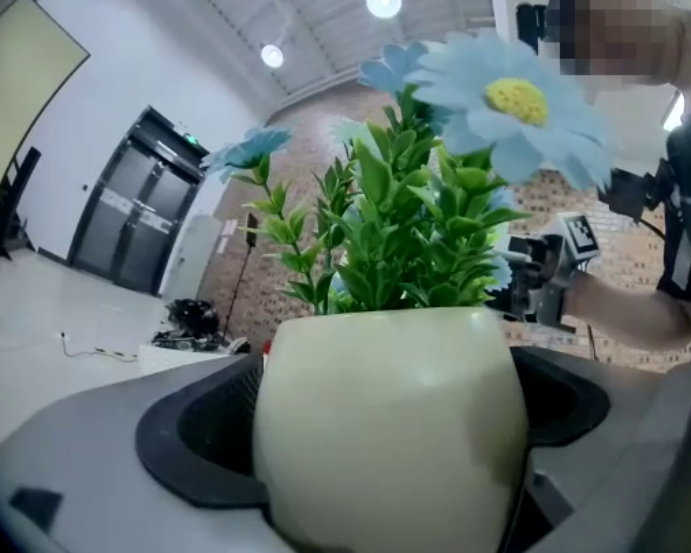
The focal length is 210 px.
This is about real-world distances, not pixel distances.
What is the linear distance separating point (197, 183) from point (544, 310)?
17.724ft

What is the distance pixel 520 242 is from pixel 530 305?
2.92 inches

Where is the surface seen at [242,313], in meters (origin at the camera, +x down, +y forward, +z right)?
(0.489, 2.648, -1.340)

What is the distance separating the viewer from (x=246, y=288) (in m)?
2.74

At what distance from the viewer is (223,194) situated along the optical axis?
14.015 feet

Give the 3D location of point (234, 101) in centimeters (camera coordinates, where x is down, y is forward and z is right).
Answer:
(-396.7, 375.2, -283.8)

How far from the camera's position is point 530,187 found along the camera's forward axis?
1224 mm

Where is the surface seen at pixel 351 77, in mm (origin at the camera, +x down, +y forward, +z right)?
(-4237, 3309, -64)

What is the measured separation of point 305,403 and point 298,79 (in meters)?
6.58

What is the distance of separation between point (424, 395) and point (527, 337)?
1.55 metres

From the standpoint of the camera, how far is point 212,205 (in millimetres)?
4223

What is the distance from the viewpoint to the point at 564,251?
147 millimetres

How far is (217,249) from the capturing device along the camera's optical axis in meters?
3.55

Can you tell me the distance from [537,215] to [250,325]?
3.17 metres

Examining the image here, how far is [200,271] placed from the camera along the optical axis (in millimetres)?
3533

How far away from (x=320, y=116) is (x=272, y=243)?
8.552 feet

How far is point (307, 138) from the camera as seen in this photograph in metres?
3.16

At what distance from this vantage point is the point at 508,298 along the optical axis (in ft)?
0.70
